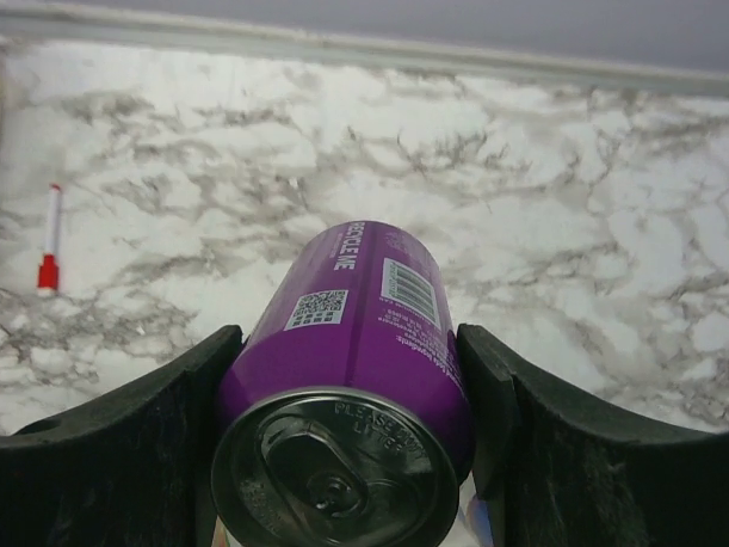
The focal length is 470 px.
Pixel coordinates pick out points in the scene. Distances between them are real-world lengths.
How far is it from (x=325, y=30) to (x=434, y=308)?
481 mm

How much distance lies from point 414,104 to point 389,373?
1.502 ft

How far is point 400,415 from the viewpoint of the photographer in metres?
0.094

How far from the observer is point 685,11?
45.9cm

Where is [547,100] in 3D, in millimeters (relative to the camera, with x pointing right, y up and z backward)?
(203, 191, -516)

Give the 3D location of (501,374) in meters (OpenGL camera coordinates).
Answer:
(0.029, -0.021, -0.099)

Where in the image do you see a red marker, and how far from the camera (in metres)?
(50, 243), 0.450 metres

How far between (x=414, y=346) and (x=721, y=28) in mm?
580

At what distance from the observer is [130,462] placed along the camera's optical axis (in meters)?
0.072

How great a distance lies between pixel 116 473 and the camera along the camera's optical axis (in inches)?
2.69

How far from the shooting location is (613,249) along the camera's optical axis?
483 millimetres

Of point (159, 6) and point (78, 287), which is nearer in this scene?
point (78, 287)

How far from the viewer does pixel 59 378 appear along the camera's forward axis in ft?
1.412

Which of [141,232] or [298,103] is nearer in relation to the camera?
[141,232]

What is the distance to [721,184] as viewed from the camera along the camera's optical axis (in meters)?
0.504

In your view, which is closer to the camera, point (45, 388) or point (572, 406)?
point (572, 406)

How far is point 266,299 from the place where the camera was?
0.455 meters

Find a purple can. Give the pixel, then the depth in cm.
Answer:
(357, 303), 11.8 cm

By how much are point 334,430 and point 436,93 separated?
1.576ft
